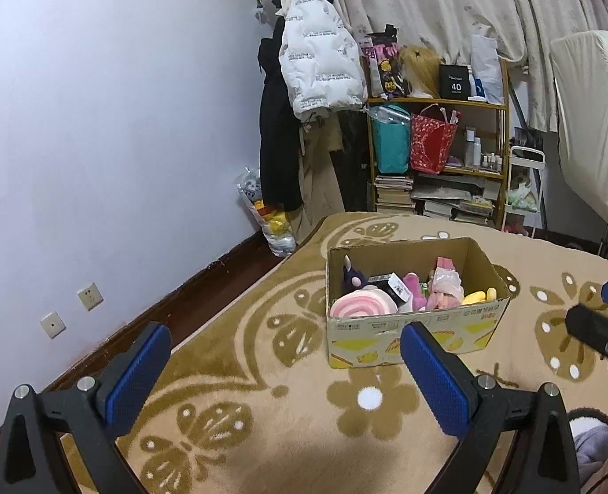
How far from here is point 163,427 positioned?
27.3 cm

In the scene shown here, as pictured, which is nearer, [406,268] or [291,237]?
[406,268]

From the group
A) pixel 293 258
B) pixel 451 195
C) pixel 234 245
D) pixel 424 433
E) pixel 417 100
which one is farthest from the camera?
pixel 234 245

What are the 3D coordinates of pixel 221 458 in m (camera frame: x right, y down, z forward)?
(-0.092, 0.251, 0.237)

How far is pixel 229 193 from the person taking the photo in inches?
51.72

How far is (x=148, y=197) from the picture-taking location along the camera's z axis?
37.79 inches

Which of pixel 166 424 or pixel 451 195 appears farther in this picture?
pixel 451 195

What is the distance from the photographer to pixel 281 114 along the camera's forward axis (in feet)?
3.62

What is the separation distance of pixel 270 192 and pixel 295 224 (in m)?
0.22

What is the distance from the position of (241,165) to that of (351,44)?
81.6cm

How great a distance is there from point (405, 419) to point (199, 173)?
1.19 metres

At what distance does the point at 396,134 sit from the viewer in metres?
1.09

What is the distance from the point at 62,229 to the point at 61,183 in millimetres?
165

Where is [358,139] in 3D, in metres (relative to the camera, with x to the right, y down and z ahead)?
(0.295, -0.569, 1.346)

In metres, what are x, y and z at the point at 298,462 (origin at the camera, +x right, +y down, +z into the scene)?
(-0.001, 0.241, 0.234)

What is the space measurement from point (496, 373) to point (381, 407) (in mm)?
180

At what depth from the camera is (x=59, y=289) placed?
26.93 inches

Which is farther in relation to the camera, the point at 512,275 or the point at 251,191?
the point at 251,191

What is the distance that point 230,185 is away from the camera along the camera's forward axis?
1301 millimetres

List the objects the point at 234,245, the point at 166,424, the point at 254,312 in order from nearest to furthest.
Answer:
the point at 166,424 < the point at 254,312 < the point at 234,245

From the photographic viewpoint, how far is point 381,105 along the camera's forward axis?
1.11 meters

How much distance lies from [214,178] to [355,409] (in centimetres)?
117.1

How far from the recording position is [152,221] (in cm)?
99.4
